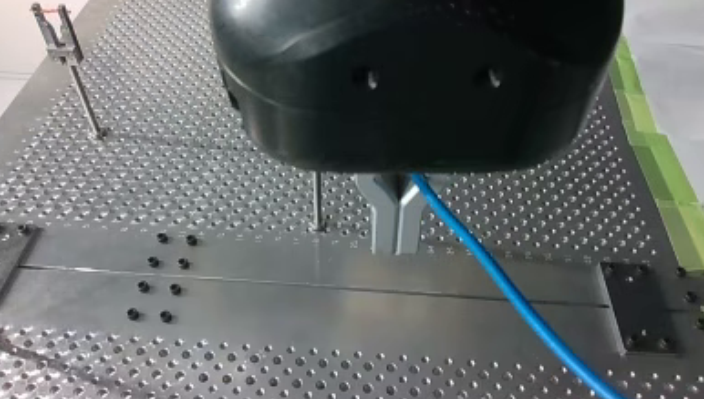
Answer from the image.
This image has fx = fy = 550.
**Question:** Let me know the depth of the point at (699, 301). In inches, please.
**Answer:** about 21.2 in

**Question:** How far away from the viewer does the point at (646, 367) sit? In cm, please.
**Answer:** about 49.2 cm

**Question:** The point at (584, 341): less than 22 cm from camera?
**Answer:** no

